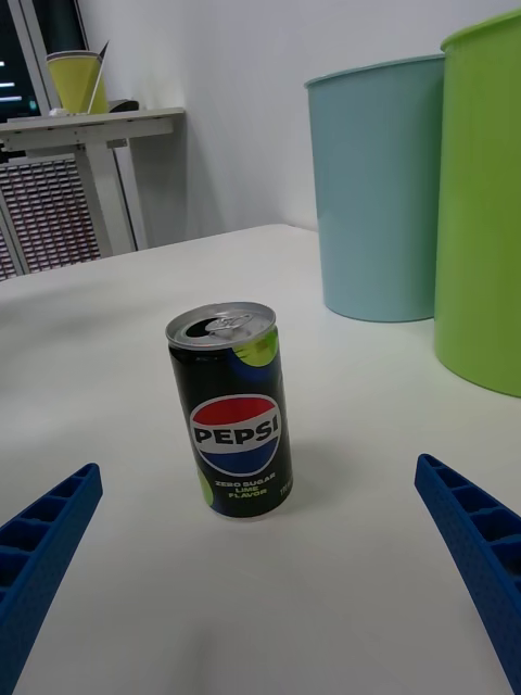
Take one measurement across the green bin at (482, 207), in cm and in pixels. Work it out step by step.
Actual size ≈ 21.8 cm
Opposite edges: (477, 24), (477, 384)
Size in the image = 384 - 24 = 360 px
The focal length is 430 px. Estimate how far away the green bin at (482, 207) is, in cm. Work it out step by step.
Depth = focal length × actual size / size in the image = 430 × 21.8 / 360 = 26.0 cm
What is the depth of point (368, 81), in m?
0.33
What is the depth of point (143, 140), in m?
2.06
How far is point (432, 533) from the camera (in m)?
0.20
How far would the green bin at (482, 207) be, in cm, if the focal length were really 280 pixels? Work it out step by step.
Depth = focal length × actual size / size in the image = 280 × 21.8 / 360 = 17.0 cm
